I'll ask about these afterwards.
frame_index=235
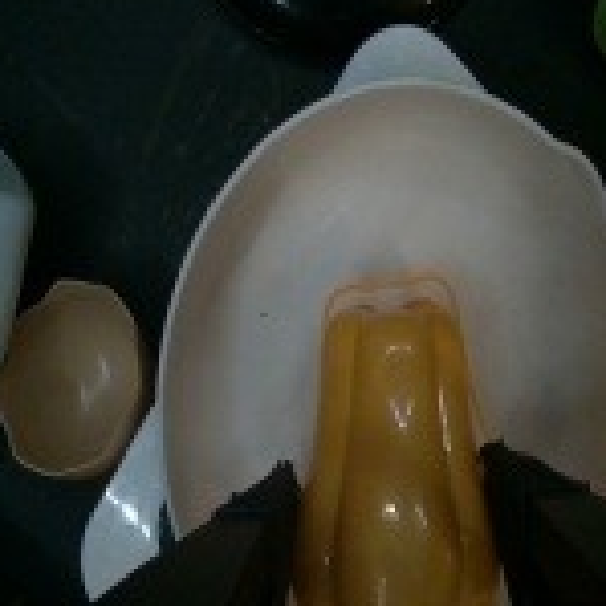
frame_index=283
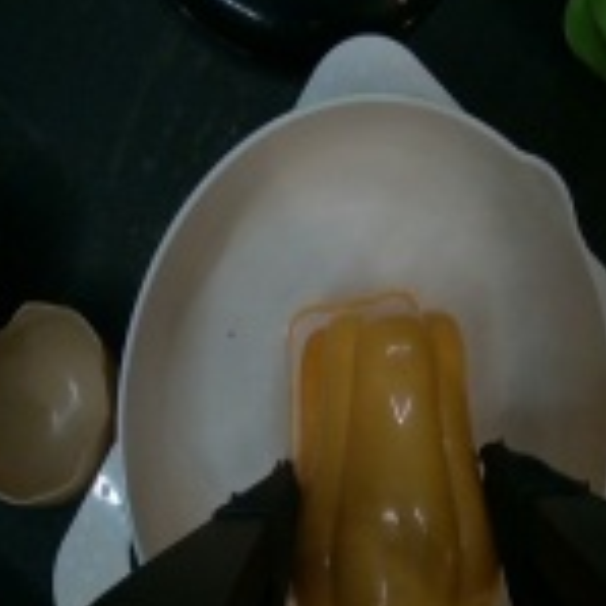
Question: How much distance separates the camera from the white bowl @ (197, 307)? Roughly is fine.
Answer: ~16 cm

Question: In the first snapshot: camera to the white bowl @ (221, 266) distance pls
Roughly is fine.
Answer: ~16 cm

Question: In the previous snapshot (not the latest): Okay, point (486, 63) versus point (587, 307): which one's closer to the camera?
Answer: point (587, 307)

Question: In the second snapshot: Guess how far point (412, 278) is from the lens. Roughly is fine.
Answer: ~17 cm

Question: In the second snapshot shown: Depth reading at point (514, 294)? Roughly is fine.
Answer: ~17 cm

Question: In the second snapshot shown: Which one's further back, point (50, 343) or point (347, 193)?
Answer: point (50, 343)

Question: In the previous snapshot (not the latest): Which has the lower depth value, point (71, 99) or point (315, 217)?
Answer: point (315, 217)

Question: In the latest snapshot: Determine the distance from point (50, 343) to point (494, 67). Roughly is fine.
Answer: ~15 cm

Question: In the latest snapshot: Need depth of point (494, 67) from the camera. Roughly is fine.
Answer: ~20 cm

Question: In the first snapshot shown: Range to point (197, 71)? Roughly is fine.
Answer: ~21 cm

